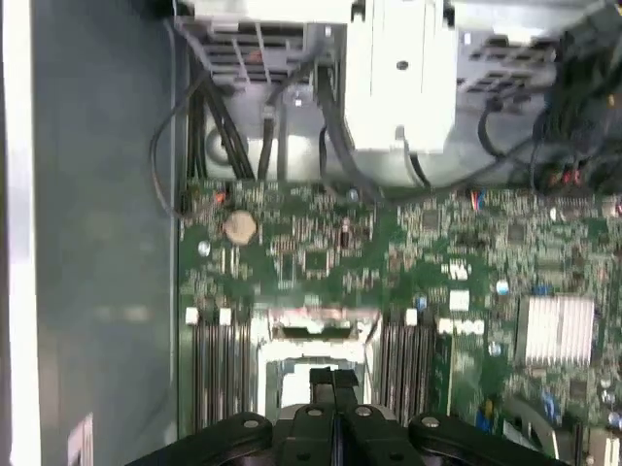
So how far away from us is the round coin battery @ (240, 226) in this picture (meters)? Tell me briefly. The depth of the round coin battery @ (240, 226) is 0.244 meters.
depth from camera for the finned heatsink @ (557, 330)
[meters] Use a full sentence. In camera coordinates, the finned heatsink @ (557, 330) has a depth of 0.250 meters.
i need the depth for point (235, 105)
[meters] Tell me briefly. The scene depth at point (235, 105) is 0.261 meters.
